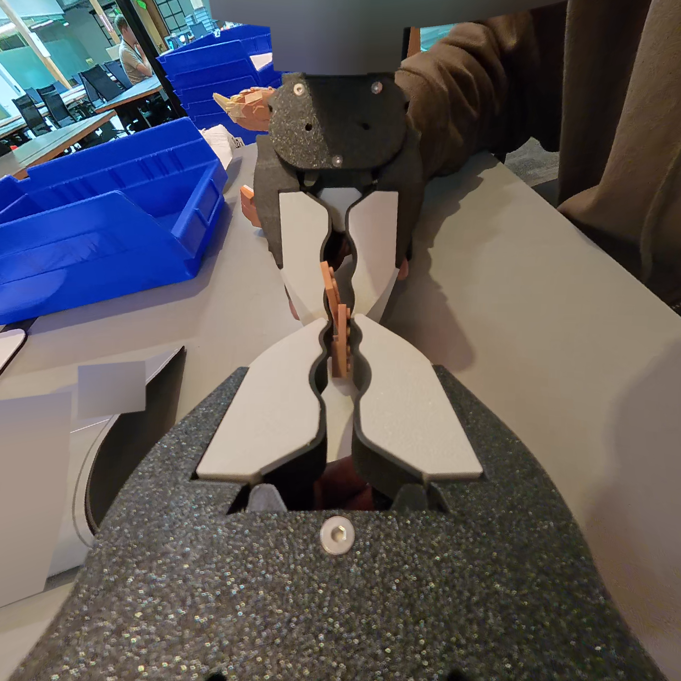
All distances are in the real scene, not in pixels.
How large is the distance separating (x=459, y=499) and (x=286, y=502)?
0.392 ft

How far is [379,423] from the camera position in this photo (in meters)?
0.075

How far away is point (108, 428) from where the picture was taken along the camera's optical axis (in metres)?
0.155

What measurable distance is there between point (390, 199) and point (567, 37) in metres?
0.199

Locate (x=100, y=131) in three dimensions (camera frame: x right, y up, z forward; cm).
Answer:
(-192.2, 167.6, 228.6)

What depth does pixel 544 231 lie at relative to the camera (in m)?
0.237

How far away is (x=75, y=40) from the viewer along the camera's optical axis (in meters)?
4.712

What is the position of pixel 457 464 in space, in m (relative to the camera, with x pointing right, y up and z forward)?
(0.027, -0.028, 0.065)

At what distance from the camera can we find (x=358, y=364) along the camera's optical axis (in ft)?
0.324

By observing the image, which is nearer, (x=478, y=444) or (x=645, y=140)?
(x=478, y=444)

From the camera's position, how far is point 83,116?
4.375 meters

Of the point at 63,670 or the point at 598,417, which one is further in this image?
the point at 598,417

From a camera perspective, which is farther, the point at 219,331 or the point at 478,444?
the point at 219,331

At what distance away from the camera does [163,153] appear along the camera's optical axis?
38.3cm

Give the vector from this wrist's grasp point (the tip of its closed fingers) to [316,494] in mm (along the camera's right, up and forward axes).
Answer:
(-12, -91, 7)

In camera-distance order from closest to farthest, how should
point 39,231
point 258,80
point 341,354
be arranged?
point 341,354, point 39,231, point 258,80

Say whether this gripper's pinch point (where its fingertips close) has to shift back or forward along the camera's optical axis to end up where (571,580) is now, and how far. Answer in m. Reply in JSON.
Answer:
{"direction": "back", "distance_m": 0.097}

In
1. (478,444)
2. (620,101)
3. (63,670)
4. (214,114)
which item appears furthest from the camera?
(214,114)

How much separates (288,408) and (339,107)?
15.6 centimetres

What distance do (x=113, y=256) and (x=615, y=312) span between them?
0.414 m

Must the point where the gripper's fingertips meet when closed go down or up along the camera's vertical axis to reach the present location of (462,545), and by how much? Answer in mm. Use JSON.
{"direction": "down", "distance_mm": 44}

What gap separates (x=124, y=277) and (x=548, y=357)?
15.29 inches

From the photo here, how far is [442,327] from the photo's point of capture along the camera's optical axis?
202 mm

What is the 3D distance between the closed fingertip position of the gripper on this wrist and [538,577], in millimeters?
114

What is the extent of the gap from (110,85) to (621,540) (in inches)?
210.21

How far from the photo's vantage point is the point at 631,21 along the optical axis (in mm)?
181

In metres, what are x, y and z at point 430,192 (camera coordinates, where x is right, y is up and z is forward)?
(0.098, 0.162, 0.312)
